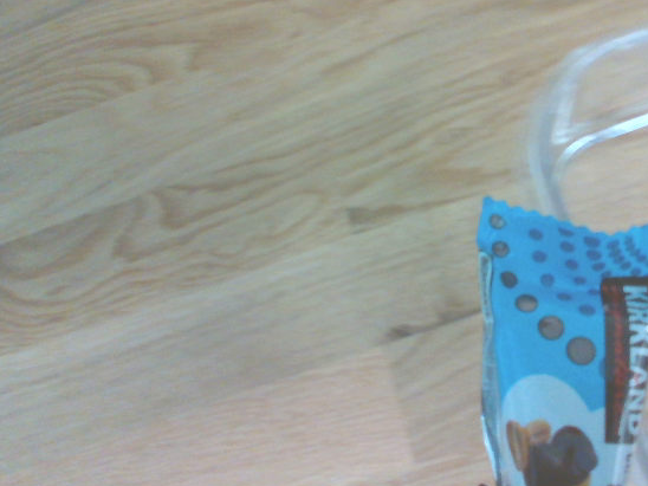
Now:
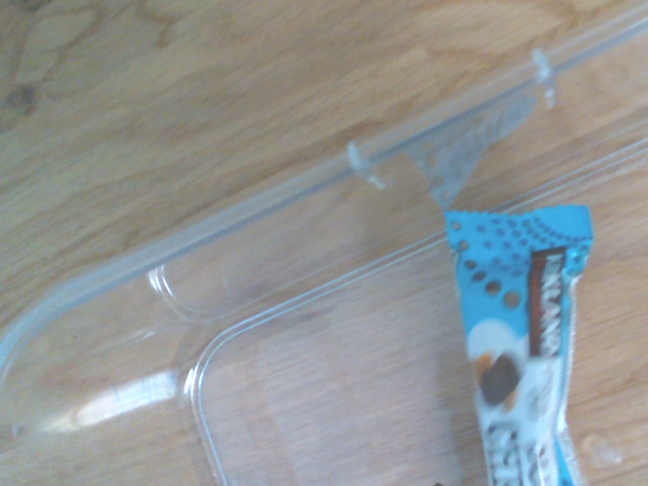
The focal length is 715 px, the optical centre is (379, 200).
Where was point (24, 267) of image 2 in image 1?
[417, 95]
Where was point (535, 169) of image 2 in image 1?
out of view
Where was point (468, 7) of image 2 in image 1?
out of view
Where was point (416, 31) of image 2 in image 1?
out of view
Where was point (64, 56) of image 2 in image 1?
out of view
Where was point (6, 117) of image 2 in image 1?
out of view
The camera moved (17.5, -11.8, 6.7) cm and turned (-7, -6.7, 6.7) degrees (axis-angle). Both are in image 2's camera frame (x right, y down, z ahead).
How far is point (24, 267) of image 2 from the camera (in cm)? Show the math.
In image 1: (417, 95)
Lens distortion: small
Corrected for the turn = (417, 95) rotated by (7, 6.7, -6.7) degrees = (485, -7)
Parallax in x = 485 - 24 = 461 px
Pixels from centre = 485 - 379 = 106 px
Depth = (focal length * move right - pixels from centre * move ahead) / parallax = (715 * 17.5 - 106 * 6.7) / 461 = (12512.5 - 710.2) / 461 = 11802.3 / 461 = 25.6 cm
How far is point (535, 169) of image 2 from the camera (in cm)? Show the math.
In image 1: out of view, so can't triangulate
Estimated depth ~ 22.0 cm
